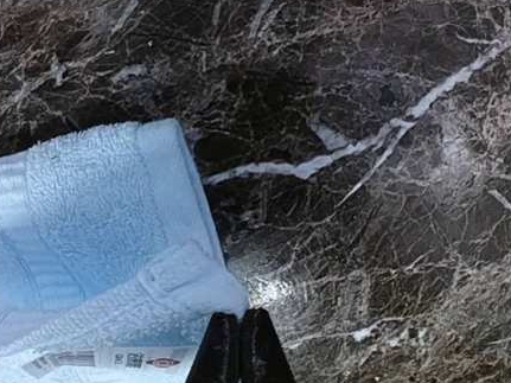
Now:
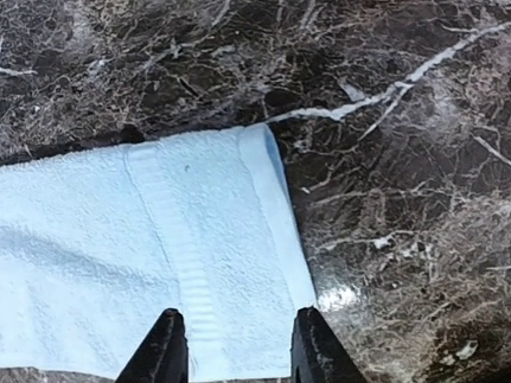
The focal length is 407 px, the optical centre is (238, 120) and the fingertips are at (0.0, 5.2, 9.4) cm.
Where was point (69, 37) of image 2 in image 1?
out of view
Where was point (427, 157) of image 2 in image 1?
[429, 222]
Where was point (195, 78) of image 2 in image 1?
[87, 118]
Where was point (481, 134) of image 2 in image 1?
[498, 186]
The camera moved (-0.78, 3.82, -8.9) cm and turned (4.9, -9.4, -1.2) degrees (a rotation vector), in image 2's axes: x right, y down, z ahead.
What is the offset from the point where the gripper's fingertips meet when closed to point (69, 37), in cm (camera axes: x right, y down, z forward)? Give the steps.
Match in image 1: out of view, so can't triangulate
Estimated depth ≈ 26.9 cm
Right of the camera ≈ -12.0 cm
Down from the camera ≈ -5.9 cm
Offset = (right, down, depth) − fingertips = (-12.0, -5.9, 26.9) − (0.0, 5.2, 9.4) = (-12.0, -11.1, 17.5) cm
Is that point where the fingertips would close? no
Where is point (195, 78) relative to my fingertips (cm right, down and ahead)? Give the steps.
Match in image 1: (87, 118)
Lens distortion: small
Corrected for the turn = (87, 118) rotated by (-4.9, 9.4, 1.2) degrees = (159, 150)
Shift in y = 150 − 78 = 72 px
Pixels from centre = 150 − 120 = 30 px
Depth = (focal length × move down − pixels from centre × move ahead) ÷ shift = (407 × 3.82 − 30 × (-8.9)) ÷ 72 = (1554.74 − (-267)) ÷ 72 = 1821.74 ÷ 72 = 25.3 cm
Right of the camera = (x − centre x) × depth ÷ focal length = (195 − 238) × 25.3 ÷ 407 = -2.7 cm
Down from the camera = (y − centre y) × depth ÷ focal length = (78 − 120) × 25.3 ÷ 407 = -2.6 cm
Offset = (right, down, depth) − fingertips = (-2.7, -2.6, 25.3) − (0.0, 5.2, 9.4) = (-2.7, -7.8, 15.9) cm
Is that point where the fingertips would close? no
